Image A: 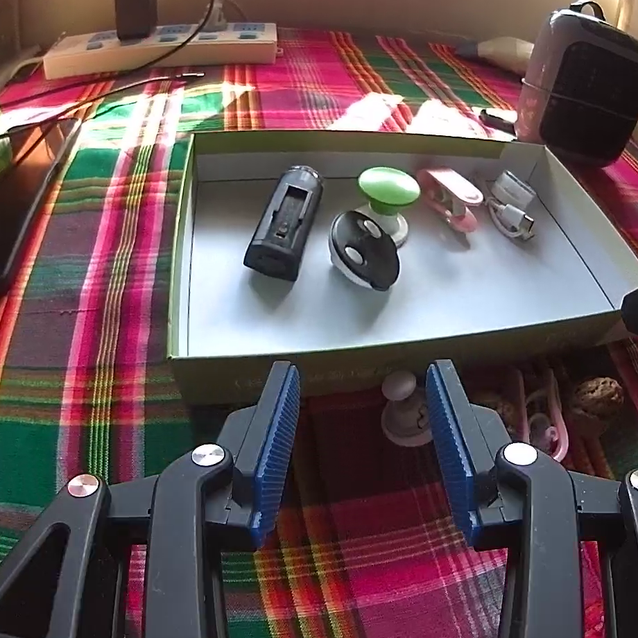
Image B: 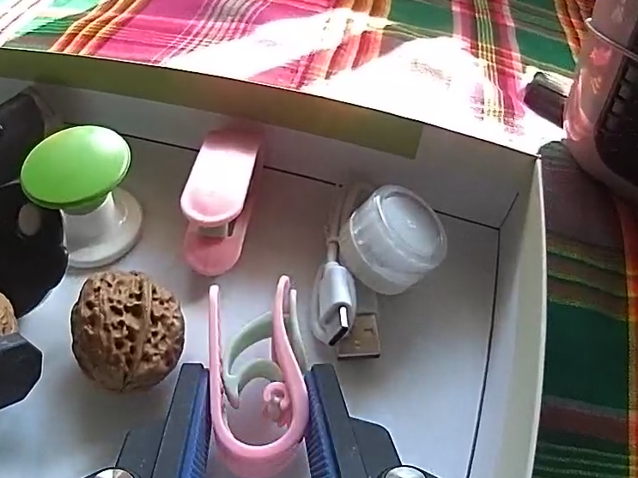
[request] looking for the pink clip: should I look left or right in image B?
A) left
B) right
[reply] A) left
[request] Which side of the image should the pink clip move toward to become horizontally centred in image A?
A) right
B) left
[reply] B) left
